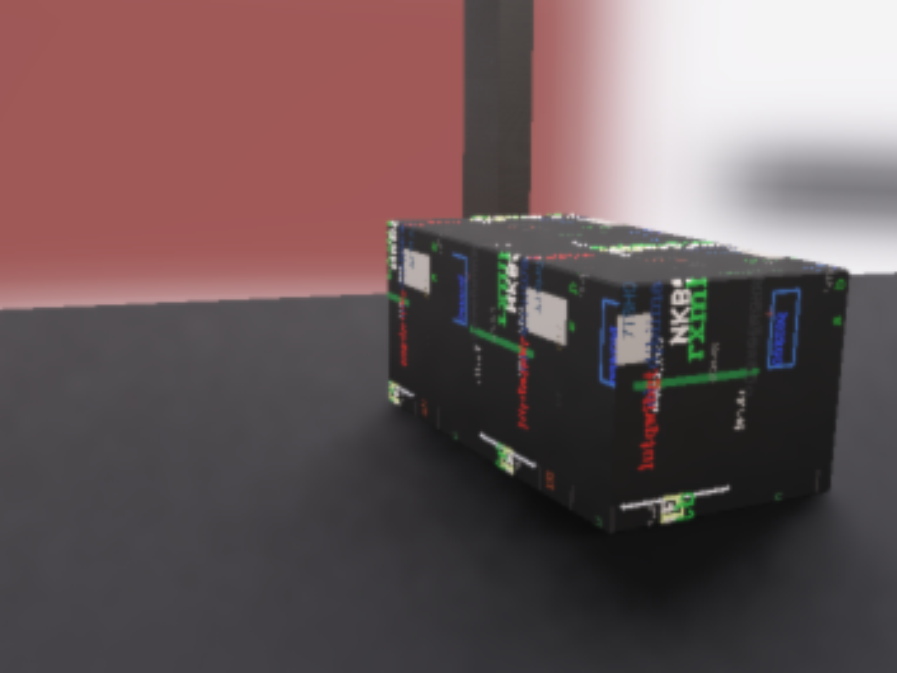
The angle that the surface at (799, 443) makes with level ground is 90°.
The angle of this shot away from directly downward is 78°.
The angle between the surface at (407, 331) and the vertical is 0°.
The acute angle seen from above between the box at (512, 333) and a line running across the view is 65°.
